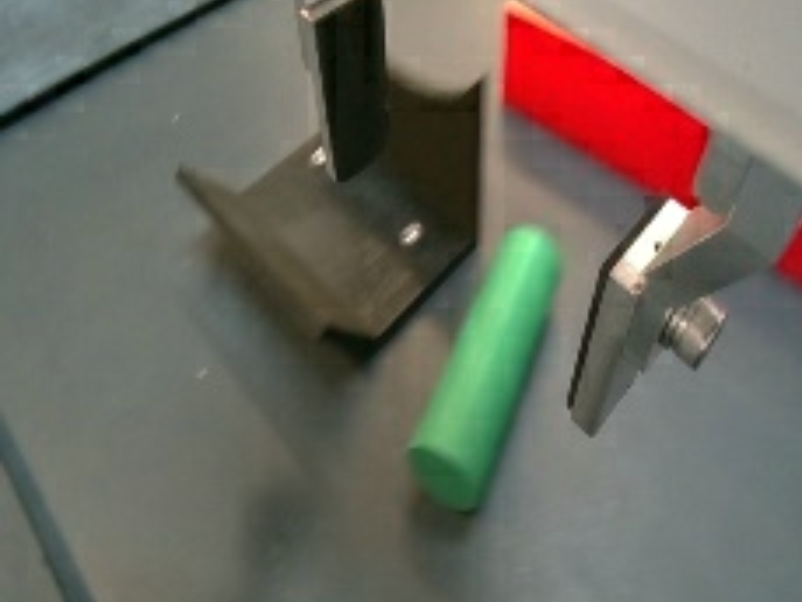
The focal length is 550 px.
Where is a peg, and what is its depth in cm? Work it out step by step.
Location: (488, 365)
Opposite edges: (454, 353), (527, 380)
Span in the image = sqrt((527 - 454)^2 + (380 - 353)^2) = 78 px
Physical span ≈ 3.3 cm
Distance from the camera = focal length * physical span / span in the image = 550 * 3.3 / 78 = 23.3 cm
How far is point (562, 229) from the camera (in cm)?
30.2
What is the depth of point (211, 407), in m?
0.26
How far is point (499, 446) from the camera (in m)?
0.22
